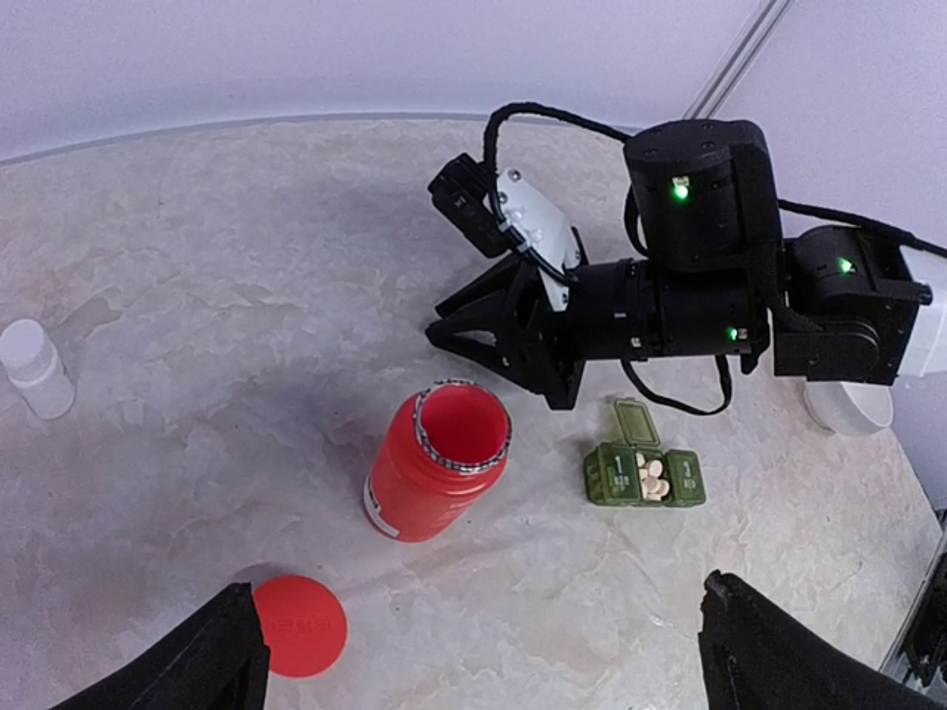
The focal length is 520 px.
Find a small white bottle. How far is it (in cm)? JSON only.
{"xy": [31, 361], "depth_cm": 19.6}
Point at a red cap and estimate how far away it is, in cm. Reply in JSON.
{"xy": [304, 621], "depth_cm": 21.7}
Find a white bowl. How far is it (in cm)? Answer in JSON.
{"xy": [847, 407], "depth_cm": 40.8}
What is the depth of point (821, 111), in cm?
58.8
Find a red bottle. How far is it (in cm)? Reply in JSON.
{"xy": [441, 457], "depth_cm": 19.8}
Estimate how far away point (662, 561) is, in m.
0.32
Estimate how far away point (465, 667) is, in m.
0.24
